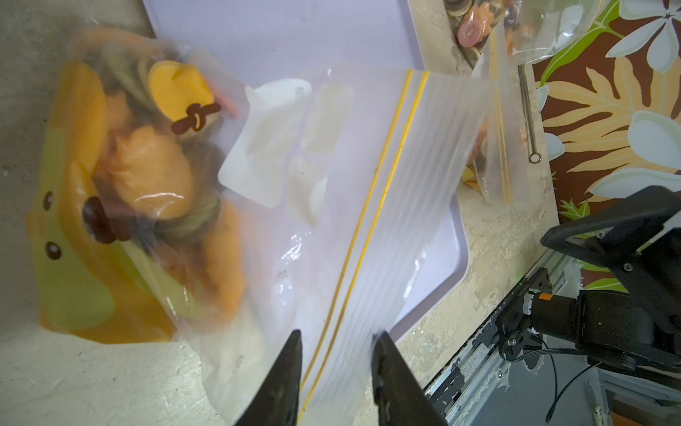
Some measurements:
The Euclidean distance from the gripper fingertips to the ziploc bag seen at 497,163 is 28 cm.
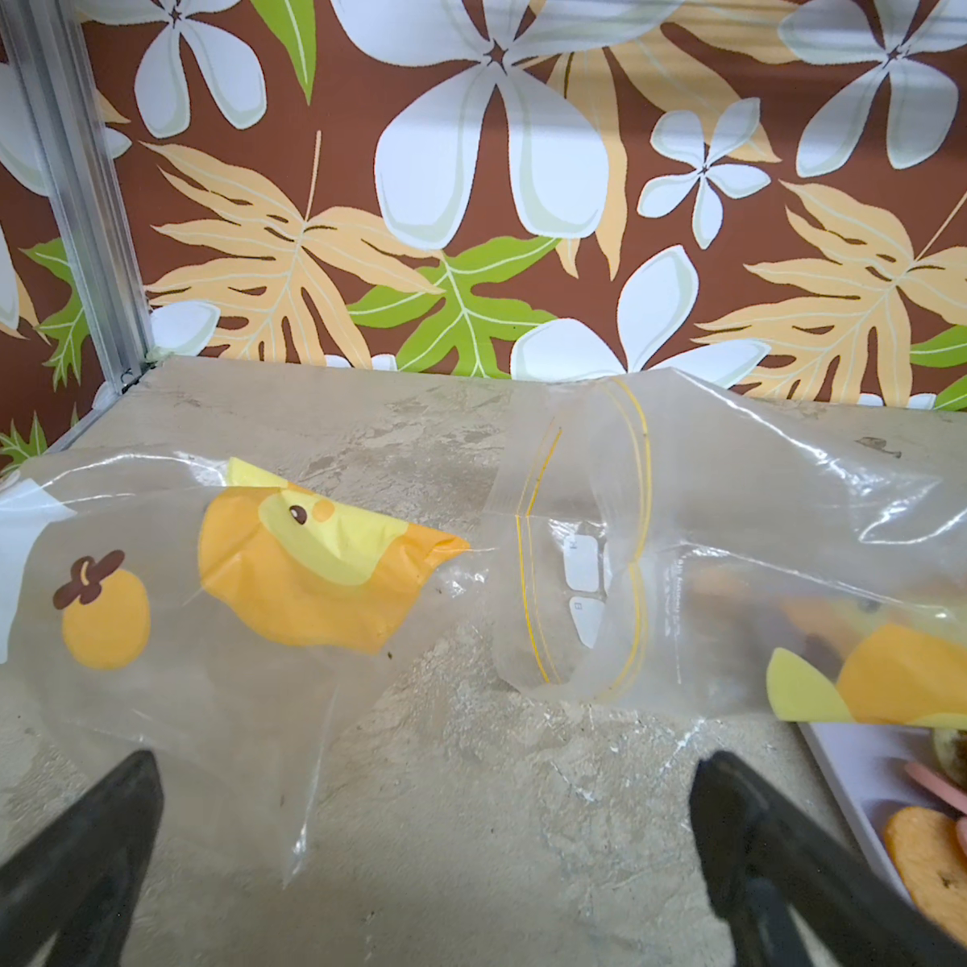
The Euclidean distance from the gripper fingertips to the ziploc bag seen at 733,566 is 14 cm.
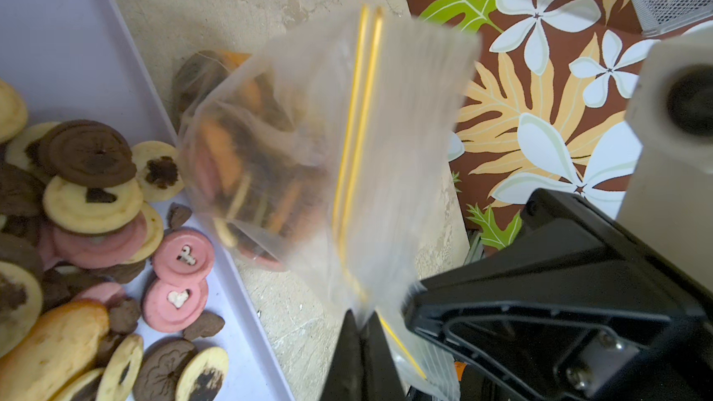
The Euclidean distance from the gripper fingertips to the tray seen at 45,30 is 19 cm.
